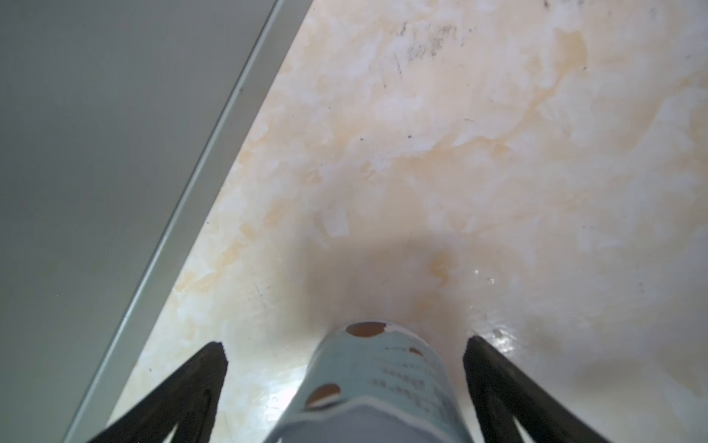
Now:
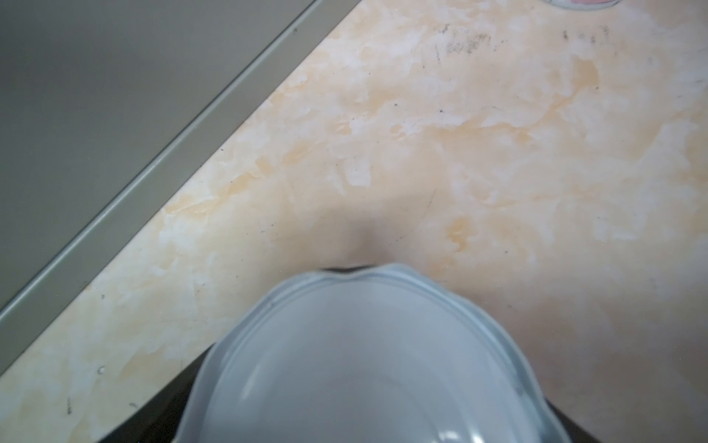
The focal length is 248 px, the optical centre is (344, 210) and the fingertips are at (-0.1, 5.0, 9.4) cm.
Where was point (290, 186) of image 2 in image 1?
[276, 247]
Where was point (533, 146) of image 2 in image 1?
[511, 158]
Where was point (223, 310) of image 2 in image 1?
[245, 367]
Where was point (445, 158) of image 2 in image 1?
[419, 190]
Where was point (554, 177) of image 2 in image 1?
[535, 189]
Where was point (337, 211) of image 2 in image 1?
[323, 265]
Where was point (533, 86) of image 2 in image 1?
[508, 83]
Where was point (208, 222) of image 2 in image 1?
[213, 294]
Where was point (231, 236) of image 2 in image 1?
[236, 304]
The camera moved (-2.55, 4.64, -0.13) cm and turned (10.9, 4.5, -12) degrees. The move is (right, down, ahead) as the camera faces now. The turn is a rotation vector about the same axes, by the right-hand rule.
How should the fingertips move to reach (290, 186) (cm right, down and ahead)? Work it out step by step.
In image 1: (276, 247)
Lens distortion: small
Without the rotation = (276, 247) rotated by (-10.9, -4.5, 12) degrees = (239, 280)
Disparity in y = 280 − 186 = 94 px
Pixels from centre = 280 − 210 = 70 px
Depth = (focal length × move down − pixels from centre × move ahead) / disparity = (248 × 4.64 − 70 × (-0.13)) / 94 = (1150.72 − (-9.1)) / 94 = 1159.82 / 94 = 12.3 cm
Right of the camera = (x − centre x) × depth / focal length = (290 − 344) × 12.3 / 248 = -2.7 cm
Down from the camera = (y − centre y) × depth / focal length = (186 − 210) × 12.3 / 248 = -1.2 cm
From the fingertips = (right, down, depth) − fingertips = (-2.7, -1.2, 12.3) − (-0.1, 5.0, 9.4) = (-2.6, -6.2, 2.9) cm
Is that point where the fingertips would close? no
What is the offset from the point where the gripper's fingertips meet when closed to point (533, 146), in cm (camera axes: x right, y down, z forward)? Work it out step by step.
In image 1: (511, 158)
Lens distortion: small
Without the rotation = (511, 158) rotated by (-10.9, -4.5, 12) degrees = (485, 239)
Disparity in y = 239 − 146 = 93 px
Pixels from centre = 239 − 210 = 29 px
Depth = (focal length × move down − pixels from centre × move ahead) / disparity = (248 × 4.64 − 29 × (-0.13)) / 93 = (1150.72 − (-3.77)) / 93 = 1154.49 / 93 = 12.4 cm
Right of the camera ≈ 9.5 cm
Down from the camera ≈ -3.0 cm
From the fingertips = (right, down, depth) − fingertips = (9.5, -3.0, 12.4) − (-0.1, 5.0, 9.4) = (9.6, -8.0, 3.0) cm
Is that point where the fingertips would close? no
